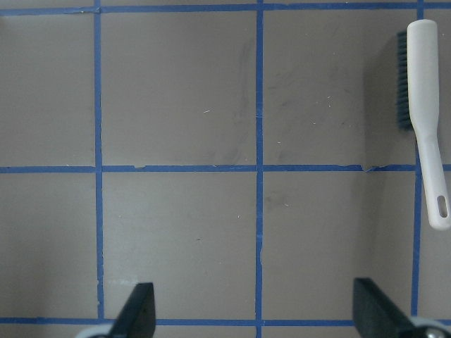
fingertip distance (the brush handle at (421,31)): 0.434m.
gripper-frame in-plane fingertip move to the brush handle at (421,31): Right by 0.241m and up by 0.211m.
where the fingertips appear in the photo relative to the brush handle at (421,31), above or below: Below.
